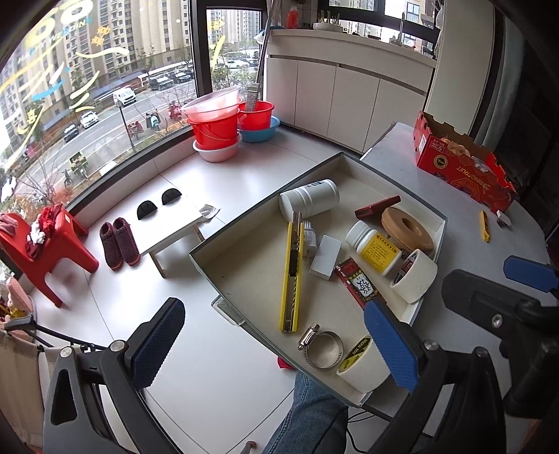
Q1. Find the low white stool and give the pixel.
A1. (x=167, y=223)

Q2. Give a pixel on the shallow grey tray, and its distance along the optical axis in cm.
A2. (x=441, y=223), 25.4 cm

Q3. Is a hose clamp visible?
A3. Yes

